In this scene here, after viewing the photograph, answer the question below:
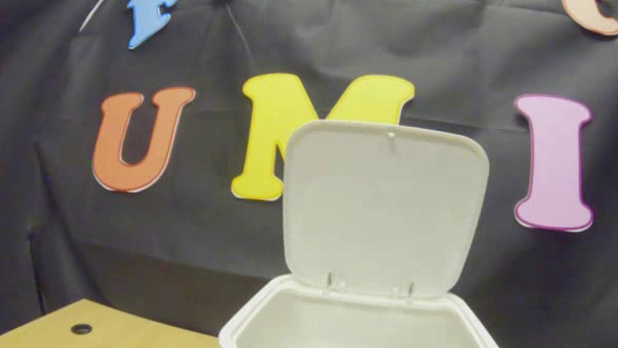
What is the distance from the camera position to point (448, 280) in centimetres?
29.9

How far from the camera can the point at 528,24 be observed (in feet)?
1.822

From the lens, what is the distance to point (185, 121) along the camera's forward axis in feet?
2.365

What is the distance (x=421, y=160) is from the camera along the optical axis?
0.303 metres

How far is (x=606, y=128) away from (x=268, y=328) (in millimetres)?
701

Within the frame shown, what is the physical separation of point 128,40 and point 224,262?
780mm

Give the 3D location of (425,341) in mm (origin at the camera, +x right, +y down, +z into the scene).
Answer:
(116, 187, 283)

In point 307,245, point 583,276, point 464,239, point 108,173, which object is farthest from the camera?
point 108,173

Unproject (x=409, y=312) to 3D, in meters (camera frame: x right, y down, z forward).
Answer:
(0.098, 0.152, 0.292)

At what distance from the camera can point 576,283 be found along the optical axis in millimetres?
458

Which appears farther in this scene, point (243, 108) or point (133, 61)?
point (133, 61)

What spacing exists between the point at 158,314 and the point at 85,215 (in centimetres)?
36.2

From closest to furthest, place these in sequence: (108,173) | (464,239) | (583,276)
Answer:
(464,239) < (583,276) < (108,173)

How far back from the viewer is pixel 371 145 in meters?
0.313

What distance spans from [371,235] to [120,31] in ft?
3.328

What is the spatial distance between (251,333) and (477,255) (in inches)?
17.76

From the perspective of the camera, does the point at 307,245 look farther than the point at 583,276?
No

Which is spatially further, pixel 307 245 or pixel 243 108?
pixel 243 108

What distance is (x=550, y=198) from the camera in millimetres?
477

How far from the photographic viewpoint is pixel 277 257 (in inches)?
24.52

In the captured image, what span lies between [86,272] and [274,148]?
0.656m

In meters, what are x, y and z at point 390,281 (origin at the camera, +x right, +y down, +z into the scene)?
(0.081, 0.120, 0.311)

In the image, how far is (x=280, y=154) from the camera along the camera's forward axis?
2.130 ft
